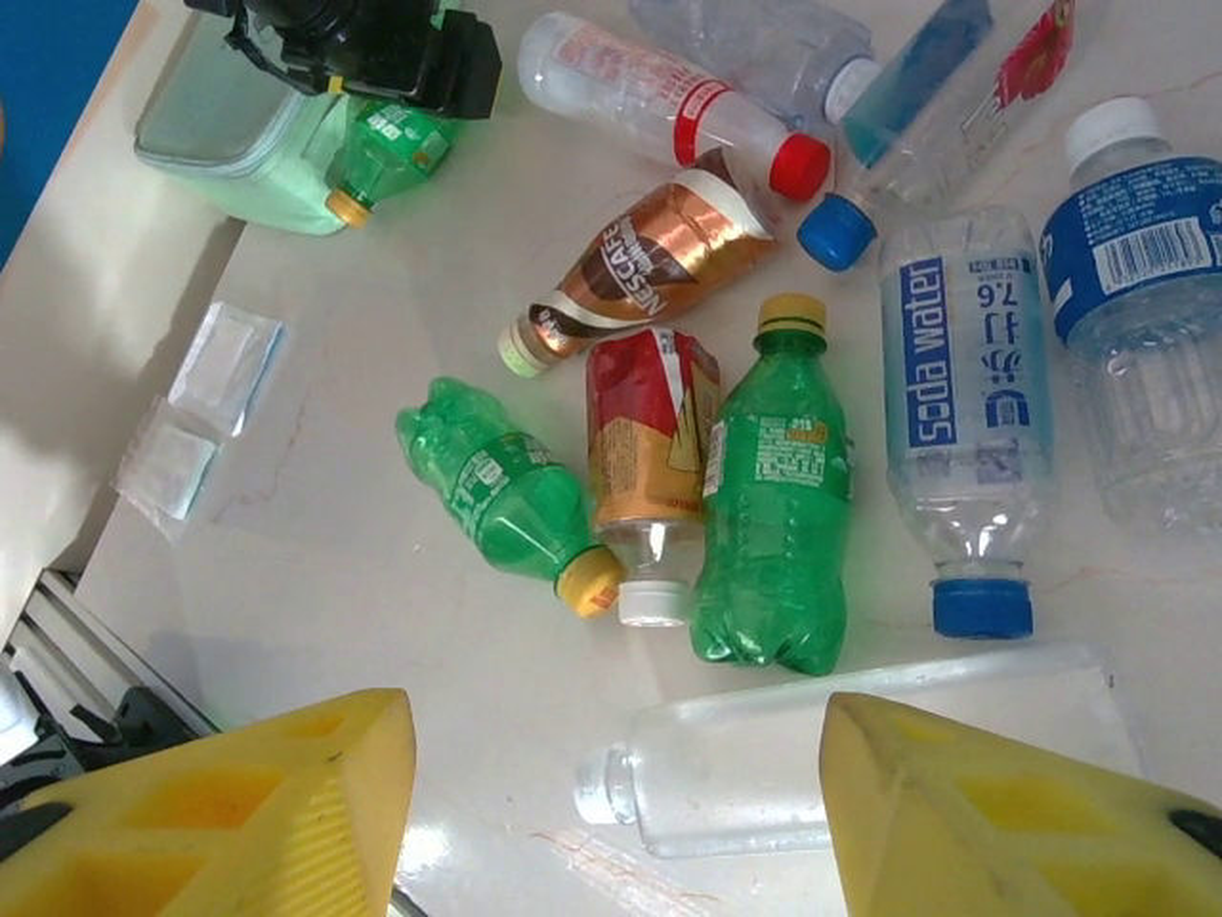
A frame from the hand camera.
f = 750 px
Select the object that is smaller in real life: the yellow cap at (587, 583) or the green bottle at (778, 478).
=> The yellow cap
If the fingers spread to 4 cm, is the red cap at (804, 157) too wide for them? Write 1 for yes and 0 for no.
=> 0
left or right: which way does the yellow cap at (587, 583) go to reach the green bottle?
=> Right
In the frame, which way do you look from the red cap at (804, 157) to find the green bottle: down or up?
=> Down
Would a person carrying the yellow cap at (587, 583) over to the red cap at (804, 157) have to move it toward the right or the left side of the photo?
=> Right
If you start at the red cap at (804, 157) and move toward the yellow cap at (587, 583) in the picture, do you go down or up?
=> Down
